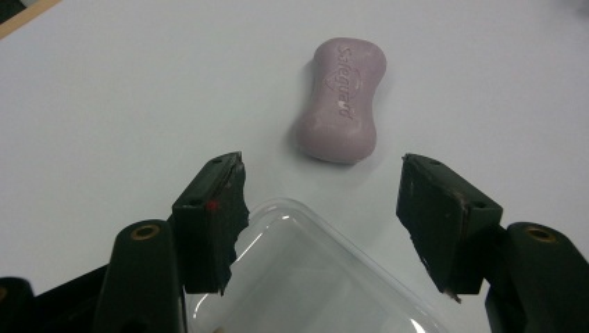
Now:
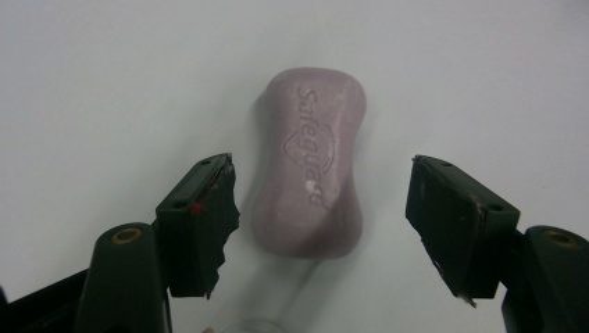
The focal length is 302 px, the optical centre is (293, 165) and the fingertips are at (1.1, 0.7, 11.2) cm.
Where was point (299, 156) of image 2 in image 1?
[335, 86]
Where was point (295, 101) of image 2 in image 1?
[335, 54]
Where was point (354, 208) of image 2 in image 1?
[371, 125]
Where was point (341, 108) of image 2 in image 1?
[367, 61]
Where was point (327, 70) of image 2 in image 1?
[359, 39]
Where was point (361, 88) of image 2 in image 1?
[383, 54]
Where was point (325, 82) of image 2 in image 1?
[358, 44]
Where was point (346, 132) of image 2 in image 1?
[369, 77]
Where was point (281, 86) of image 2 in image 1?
[326, 46]
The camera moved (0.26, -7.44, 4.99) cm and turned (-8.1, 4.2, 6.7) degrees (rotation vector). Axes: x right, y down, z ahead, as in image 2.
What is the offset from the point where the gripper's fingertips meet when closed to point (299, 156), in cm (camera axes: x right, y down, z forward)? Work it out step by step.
Match in image 1: (335, 86)
Lens distortion: small
Without the rotation = (335, 86) rotated by (8.1, -4.2, -6.7) degrees = (302, 36)
Disparity in y = 36 - 156 = -120 px
Pixels from centre = 36 - 165 = -129 px
Depth = (focal length * move down - pixels from centre * move ahead) / disparity = (302 * (-7.44) - (-129) * 4.99) / (-120) = (-2246.88 - (-643.71)) / (-120) = -1603.17 / (-120) = 13.4 cm
Right of the camera = (x - centre x) * depth / focal length = (299 - 293) * 13.4 / 302 = 0.3 cm
Down from the camera = (y - centre y) * depth / focal length = (156 - 165) * 13.4 / 302 = -0.4 cm
Offset = (right, down, depth) - fingertips = (0.3, -0.4, 13.4) - (1.1, 0.7, 11.2) = (-0.8, -1.1, 2.2) cm
Between the fingers? no
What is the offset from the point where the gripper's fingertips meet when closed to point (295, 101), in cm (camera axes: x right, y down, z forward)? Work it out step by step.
Match in image 1: (335, 54)
Lens distortion: small
Without the rotation = (335, 54) rotated by (8.1, -4.2, -6.7) degrees = (298, 0)
Disparity in y = 0 - 101 = -101 px
Pixels from centre = 0 - 165 = -165 px
Depth = (focal length * move down - pixels from centre * move ahead) / disparity = (302 * (-7.44) - (-165) * 4.99) / (-101) = (-2246.88 - (-823.35)) / (-101) = -1423.53 / (-101) = 14.1 cm
Right of the camera = (x - centre x) * depth / focal length = (295 - 293) * 14.1 / 302 = 0.1 cm
Down from the camera = (y - centre y) * depth / focal length = (101 - 165) * 14.1 / 302 = -3.0 cm
Offset = (right, down, depth) - fingertips = (0.1, -3.0, 14.1) - (1.1, 0.7, 11.2) = (-1.0, -3.7, 2.9) cm
Between the fingers? no
